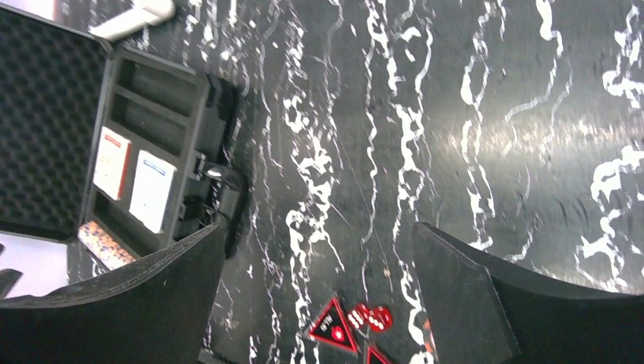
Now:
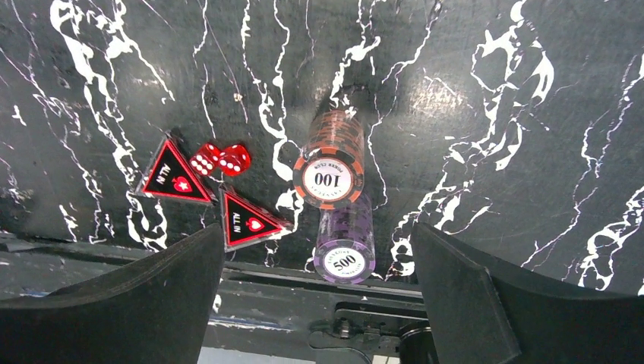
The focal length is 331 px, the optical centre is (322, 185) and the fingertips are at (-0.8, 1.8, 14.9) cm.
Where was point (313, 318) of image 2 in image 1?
out of view
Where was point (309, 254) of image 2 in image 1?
out of view
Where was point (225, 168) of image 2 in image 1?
[372, 325]
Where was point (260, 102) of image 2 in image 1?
[402, 277]
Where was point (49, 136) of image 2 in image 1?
[262, 286]
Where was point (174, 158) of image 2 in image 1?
[336, 312]
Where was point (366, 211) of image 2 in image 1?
out of view
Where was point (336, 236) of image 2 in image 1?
out of view
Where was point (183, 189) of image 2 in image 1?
[338, 338]
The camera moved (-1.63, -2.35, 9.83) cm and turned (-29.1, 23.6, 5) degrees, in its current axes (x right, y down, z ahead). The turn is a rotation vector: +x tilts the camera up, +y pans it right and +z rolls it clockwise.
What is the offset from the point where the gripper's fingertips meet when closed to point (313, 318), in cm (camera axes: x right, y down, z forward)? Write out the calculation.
Same point in image 1: out of view, so can't triangulate
Depth ≈ 35.3 cm
Right of the camera ≈ -1.0 cm
Down from the camera ≈ 14.4 cm
Offset = (right, down, depth) - fingertips = (-1.0, 14.4, 35.3) - (-0.8, 1.8, 14.9) = (-0.2, 12.6, 20.4) cm
Is that point where the fingertips would close? no
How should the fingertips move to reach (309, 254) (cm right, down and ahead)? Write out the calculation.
Same point in image 1: out of view, so can't triangulate
Depth ≈ 30.2 cm
Right of the camera = (x - centre x) · depth / focal length = (309 - 322) · 30.2 / 331 = -1.2 cm
Down from the camera = (y - centre y) · depth / focal length = (254 - 185) · 30.2 / 331 = 6.3 cm
Offset = (right, down, depth) - fingertips = (-1.2, 6.3, 30.2) - (-0.8, 1.8, 14.9) = (-0.4, 4.5, 15.3) cm
Is that point where the fingertips would close? no
